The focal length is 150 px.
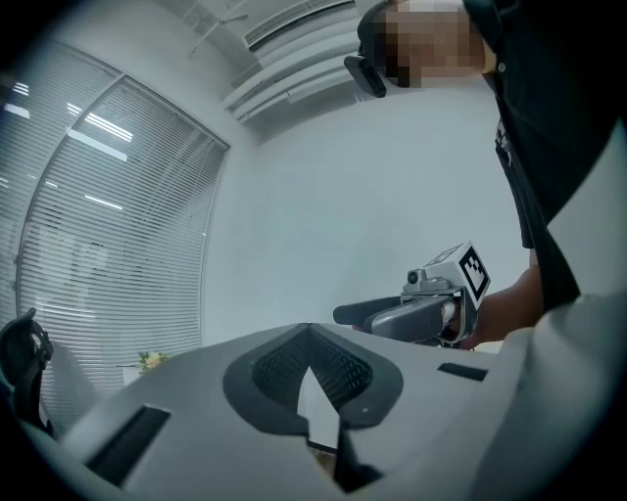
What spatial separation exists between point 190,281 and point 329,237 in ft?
3.214

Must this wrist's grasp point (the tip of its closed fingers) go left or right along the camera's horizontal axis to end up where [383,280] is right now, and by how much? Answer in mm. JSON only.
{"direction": "right", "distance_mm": 370}

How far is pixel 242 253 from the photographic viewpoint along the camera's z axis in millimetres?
1163

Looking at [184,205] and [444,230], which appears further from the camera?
[184,205]

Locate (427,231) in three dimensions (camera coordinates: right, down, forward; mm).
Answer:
(625, -103, 692)

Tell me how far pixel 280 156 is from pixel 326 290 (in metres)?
1.257

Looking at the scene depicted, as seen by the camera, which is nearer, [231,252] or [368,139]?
[368,139]

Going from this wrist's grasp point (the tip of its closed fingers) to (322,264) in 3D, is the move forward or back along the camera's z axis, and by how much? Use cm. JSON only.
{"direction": "forward", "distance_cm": 78.3}

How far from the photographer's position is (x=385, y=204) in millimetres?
809

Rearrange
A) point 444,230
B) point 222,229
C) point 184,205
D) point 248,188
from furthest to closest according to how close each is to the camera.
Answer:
point 248,188, point 222,229, point 184,205, point 444,230

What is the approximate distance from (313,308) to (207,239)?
35.85 inches

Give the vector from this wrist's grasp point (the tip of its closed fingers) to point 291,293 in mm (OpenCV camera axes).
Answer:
(-153, 228, 826)

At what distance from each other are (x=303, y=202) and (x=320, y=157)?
1.354 feet

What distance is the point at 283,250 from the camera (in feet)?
3.340

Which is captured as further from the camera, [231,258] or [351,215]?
[231,258]

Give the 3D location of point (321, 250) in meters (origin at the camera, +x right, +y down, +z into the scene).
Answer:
(0.050, 0.006, 0.911)

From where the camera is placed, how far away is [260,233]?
3.716ft

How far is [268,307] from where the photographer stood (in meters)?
0.981

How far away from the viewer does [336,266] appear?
0.859 meters

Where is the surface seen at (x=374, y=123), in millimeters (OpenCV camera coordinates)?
(493, -1027, 930)

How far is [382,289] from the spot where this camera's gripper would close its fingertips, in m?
0.749

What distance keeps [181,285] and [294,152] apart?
1.370 meters

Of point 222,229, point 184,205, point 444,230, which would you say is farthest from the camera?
point 222,229

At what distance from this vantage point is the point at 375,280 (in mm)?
766

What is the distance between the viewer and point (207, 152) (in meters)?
0.929

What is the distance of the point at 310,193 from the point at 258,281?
75.6 centimetres

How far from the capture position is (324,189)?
981mm
